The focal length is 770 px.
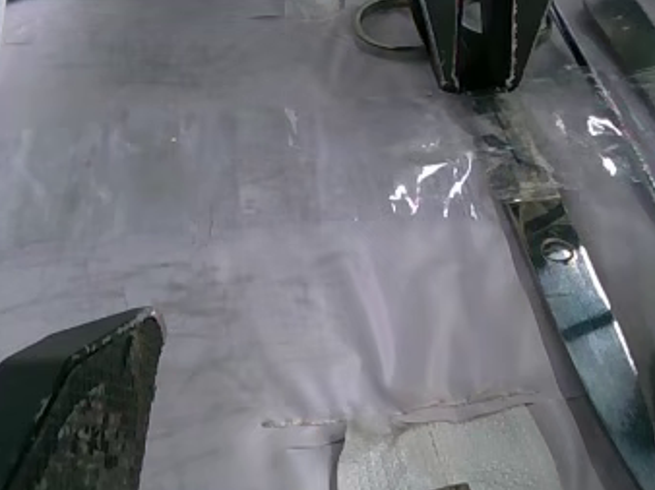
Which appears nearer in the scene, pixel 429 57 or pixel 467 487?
pixel 467 487

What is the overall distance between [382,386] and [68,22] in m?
0.129

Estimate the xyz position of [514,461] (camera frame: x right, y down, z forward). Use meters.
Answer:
(0.024, 0.028, 0.097)

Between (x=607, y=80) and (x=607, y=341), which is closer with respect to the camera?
(x=607, y=341)

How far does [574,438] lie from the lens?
0.098m

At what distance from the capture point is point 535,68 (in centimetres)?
16.1

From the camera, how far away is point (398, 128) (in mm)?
146

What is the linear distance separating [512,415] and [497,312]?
1.8cm

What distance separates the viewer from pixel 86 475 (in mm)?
75

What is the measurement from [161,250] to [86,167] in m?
0.029

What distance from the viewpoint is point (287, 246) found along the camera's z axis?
0.127 m

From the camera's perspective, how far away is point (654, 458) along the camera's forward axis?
96 millimetres

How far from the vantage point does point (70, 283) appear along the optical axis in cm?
12.5

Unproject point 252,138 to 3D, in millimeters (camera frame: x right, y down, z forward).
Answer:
(-14, -21, 148)

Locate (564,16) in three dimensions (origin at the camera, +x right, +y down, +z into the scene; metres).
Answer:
(0.055, -0.053, 0.174)

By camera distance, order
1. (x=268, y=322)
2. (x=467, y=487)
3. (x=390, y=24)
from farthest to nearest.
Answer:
(x=390, y=24), (x=268, y=322), (x=467, y=487)

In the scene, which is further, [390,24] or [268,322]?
[390,24]

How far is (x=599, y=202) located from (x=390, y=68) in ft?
0.183

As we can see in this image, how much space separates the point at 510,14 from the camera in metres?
0.141

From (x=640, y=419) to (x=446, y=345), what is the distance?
28 mm

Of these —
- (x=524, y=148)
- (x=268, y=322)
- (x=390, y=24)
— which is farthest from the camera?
(x=390, y=24)

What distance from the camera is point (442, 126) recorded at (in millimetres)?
145
